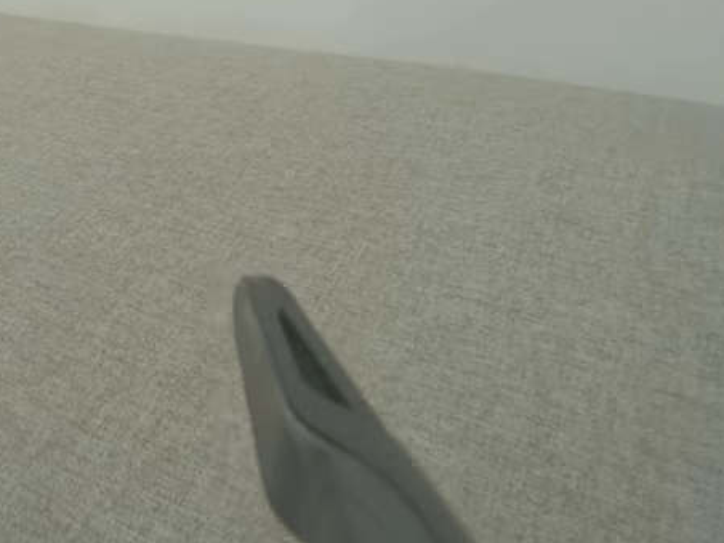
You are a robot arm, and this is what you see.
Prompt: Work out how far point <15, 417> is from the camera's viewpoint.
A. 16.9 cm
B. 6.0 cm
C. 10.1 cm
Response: A

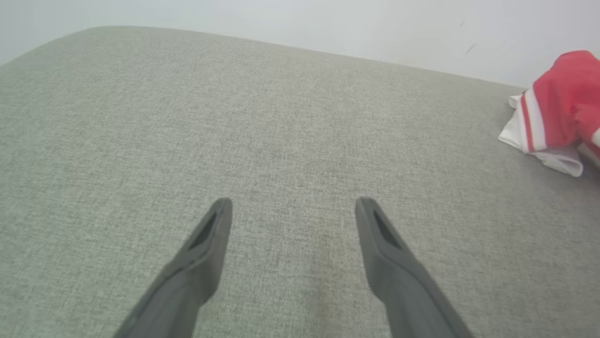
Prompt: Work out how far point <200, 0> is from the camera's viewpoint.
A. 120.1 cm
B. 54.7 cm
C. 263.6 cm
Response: B

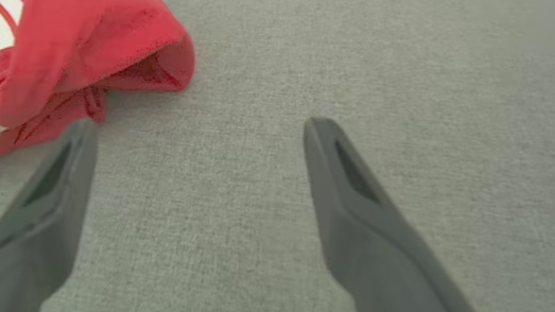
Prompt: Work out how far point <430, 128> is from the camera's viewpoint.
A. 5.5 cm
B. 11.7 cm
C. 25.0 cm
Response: C

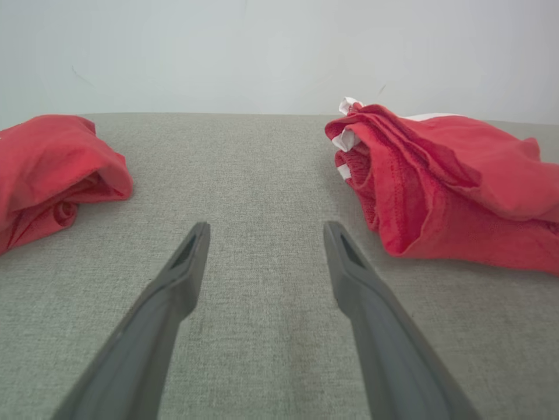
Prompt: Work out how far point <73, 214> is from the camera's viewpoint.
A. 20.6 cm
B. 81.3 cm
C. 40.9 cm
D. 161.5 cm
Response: A

